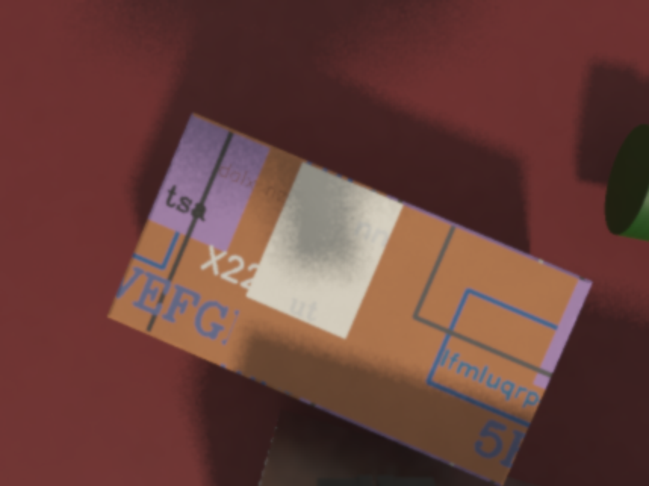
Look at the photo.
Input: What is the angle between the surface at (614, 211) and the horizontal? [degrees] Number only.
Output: 90
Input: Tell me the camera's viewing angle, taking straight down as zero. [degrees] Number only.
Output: 1
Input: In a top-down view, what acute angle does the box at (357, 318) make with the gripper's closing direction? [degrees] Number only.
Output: 24
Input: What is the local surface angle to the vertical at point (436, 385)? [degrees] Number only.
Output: 90
